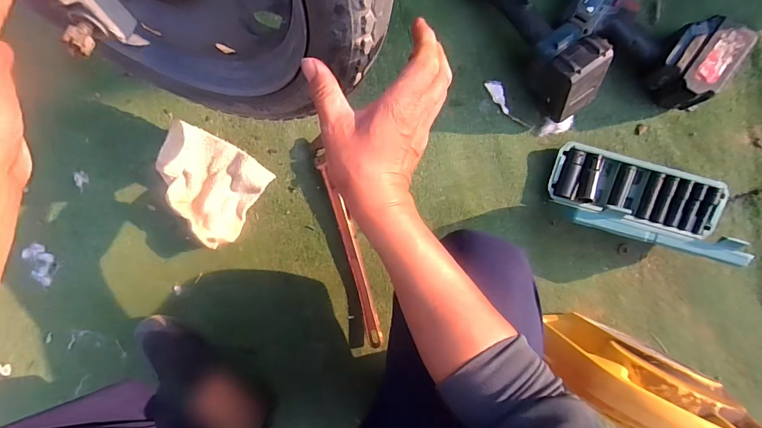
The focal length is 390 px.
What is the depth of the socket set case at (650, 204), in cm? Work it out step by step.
Opposite edges: (547, 188), (750, 244)
True size ≈ 32.5 cm
Size in the image = √((750 - 547)² + (244 - 188)²) = 211 px
Distance = focal length · true size / size in the image = 390 · 32.5 / 211 = 60.1 cm
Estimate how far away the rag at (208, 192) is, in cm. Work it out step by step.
Opposite edges: (157, 155), (247, 211)
True size ≈ 17.5 cm
Size in the image = √((247 - 157)² + (211 - 155)²) = 106 px
Distance = focal length · true size / size in the image = 390 · 17.5 / 106 = 64.4 cm
